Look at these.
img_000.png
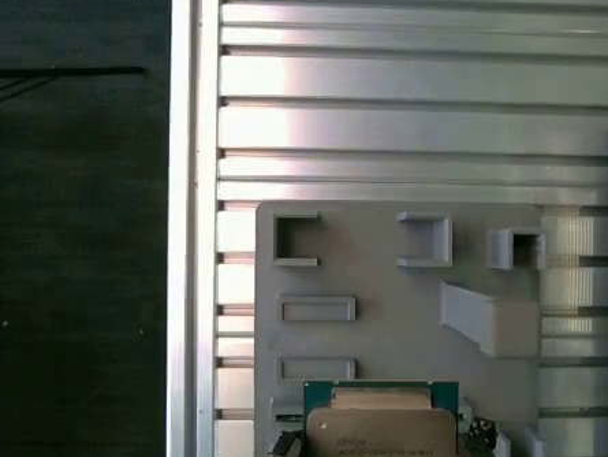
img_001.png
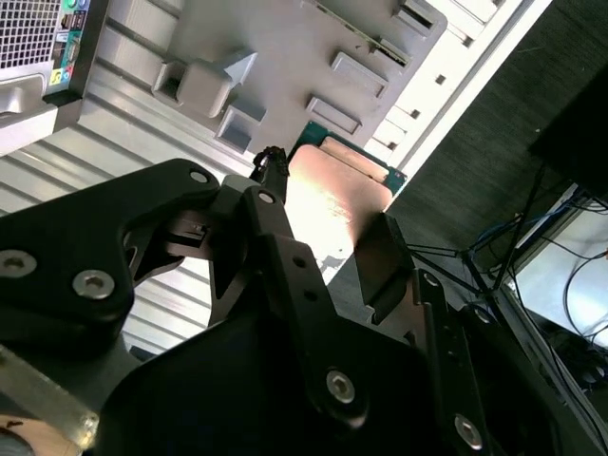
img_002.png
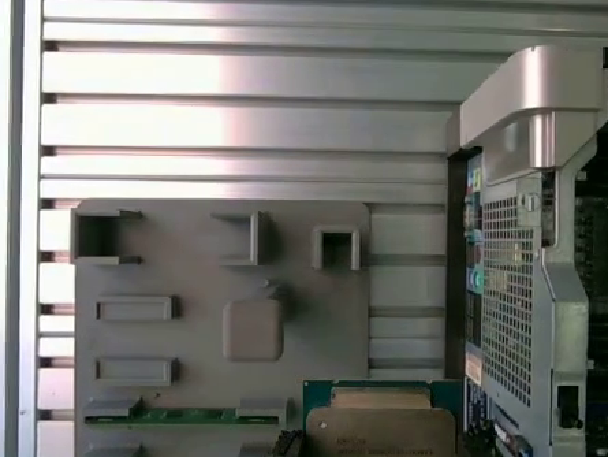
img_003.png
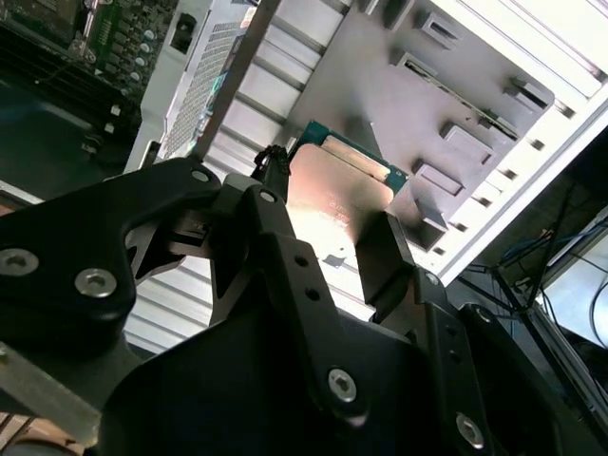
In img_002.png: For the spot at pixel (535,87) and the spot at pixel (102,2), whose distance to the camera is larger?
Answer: the spot at pixel (102,2)
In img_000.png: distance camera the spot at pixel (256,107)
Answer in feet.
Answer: about 1.4 feet
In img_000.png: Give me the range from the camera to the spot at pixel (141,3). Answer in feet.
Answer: about 4.2 feet
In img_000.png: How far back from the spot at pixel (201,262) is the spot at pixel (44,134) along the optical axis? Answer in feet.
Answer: about 2.9 feet
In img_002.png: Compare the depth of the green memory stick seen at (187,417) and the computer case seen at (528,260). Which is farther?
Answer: the green memory stick
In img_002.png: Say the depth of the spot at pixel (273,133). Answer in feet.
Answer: about 1.4 feet
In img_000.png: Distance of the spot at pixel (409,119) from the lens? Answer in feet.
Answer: about 1.4 feet
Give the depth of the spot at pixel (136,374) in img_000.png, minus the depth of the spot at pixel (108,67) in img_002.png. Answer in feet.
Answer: 2.8 feet
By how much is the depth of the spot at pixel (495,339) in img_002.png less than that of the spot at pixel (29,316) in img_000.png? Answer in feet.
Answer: 3.1 feet
